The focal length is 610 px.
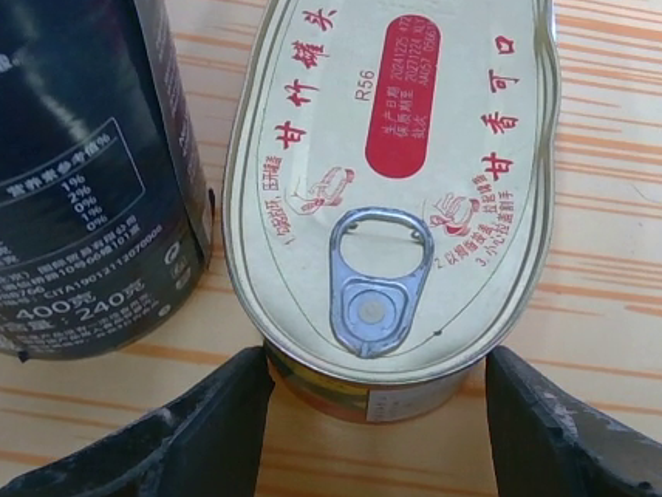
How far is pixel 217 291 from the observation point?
0.162 meters

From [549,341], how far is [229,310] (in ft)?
0.274

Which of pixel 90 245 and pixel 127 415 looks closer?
pixel 90 245

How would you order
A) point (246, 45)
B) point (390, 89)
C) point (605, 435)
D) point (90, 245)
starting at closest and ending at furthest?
point (605, 435) < point (90, 245) < point (390, 89) < point (246, 45)

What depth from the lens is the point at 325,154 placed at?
13.6cm

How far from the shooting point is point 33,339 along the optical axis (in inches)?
5.39

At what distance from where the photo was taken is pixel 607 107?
189 mm

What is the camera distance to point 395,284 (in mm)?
121

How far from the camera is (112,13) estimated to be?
0.087m

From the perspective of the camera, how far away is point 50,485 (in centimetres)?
7.4

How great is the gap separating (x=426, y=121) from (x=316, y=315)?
0.177 feet

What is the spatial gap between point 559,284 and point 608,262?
17 millimetres

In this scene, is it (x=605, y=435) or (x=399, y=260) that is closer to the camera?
(x=605, y=435)

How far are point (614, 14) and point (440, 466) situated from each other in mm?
168

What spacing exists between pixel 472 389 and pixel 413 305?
41 millimetres

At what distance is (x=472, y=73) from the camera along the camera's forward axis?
14.7cm

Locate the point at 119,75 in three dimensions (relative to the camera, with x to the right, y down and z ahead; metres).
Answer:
(-0.031, -0.026, 0.094)

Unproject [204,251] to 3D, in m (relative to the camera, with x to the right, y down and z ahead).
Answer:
(-0.032, 0.001, 0.158)

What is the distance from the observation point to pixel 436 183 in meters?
0.133

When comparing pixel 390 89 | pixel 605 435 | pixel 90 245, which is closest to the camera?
pixel 605 435

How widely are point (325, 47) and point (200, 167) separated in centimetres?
4.2

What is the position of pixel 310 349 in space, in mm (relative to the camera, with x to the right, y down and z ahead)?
(-4, 19, 115)

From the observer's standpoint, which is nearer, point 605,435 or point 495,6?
point 605,435
